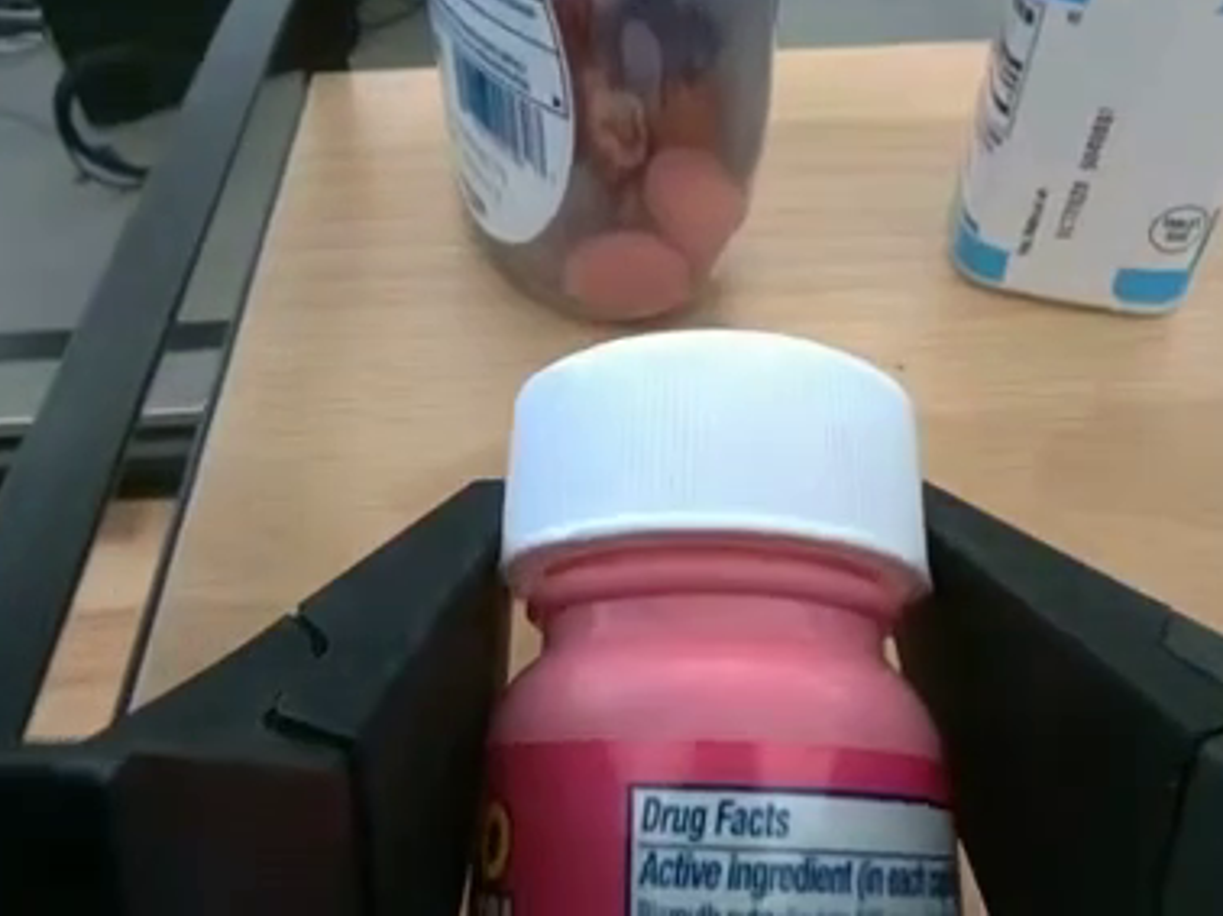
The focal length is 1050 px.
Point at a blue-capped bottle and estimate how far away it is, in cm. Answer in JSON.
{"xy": [603, 14], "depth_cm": 13.0}
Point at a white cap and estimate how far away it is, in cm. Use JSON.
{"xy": [713, 445], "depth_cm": 8.1}
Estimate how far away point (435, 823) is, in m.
0.077
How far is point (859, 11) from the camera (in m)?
2.303
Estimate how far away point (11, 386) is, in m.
1.592
